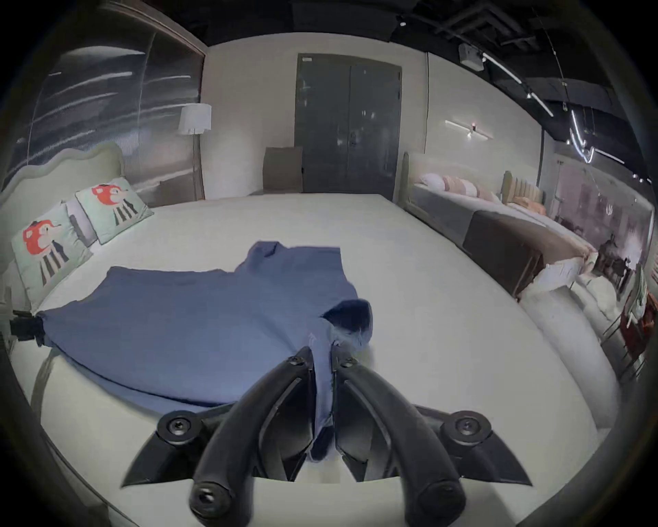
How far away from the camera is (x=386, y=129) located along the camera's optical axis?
2.203 meters

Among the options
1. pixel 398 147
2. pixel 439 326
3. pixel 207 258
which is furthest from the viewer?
pixel 398 147

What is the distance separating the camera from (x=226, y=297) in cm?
24.2

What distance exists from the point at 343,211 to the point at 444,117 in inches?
115.50

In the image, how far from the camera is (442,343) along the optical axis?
0.748 ft

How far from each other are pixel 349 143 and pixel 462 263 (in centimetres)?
246.8

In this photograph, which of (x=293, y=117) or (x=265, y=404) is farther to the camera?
(x=293, y=117)

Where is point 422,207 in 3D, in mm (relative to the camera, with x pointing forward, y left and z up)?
(2149, -1143, 696)

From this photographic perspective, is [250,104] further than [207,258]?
Yes

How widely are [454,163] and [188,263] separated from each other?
3302 mm

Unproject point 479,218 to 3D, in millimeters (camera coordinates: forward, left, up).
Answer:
(1216, -1191, 363)

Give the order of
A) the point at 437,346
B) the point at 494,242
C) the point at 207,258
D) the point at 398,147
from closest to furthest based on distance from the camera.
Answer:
the point at 437,346 < the point at 207,258 < the point at 494,242 < the point at 398,147

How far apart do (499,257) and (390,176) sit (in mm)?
2007

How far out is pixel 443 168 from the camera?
2288 millimetres

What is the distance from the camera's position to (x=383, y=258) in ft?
1.423

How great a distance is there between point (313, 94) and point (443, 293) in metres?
2.778

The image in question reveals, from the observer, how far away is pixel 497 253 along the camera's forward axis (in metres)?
1.031

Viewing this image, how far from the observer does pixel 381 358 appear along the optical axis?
21.4cm

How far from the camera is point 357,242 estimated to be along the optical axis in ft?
1.664

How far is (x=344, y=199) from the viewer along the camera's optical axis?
0.987m

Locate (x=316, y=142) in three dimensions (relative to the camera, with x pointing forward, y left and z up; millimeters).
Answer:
(2244, 164, 1605)

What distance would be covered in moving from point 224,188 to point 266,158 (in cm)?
113.9

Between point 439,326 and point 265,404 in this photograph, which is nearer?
point 265,404
